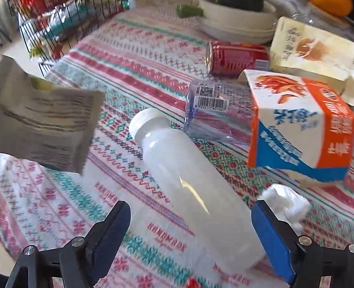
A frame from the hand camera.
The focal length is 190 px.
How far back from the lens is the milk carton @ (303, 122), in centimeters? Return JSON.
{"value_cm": 14}
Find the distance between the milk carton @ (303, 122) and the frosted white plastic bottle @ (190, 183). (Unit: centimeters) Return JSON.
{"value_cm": 11}
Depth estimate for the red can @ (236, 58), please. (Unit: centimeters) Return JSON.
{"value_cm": 22}
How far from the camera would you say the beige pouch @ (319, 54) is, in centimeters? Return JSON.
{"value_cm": 19}
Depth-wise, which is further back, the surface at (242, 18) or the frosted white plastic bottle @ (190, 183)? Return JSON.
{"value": "surface at (242, 18)"}
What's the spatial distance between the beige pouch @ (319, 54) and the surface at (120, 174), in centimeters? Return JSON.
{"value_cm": 30}
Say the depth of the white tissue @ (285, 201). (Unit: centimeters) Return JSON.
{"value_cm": 12}
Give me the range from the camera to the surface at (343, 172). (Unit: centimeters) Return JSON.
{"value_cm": 14}
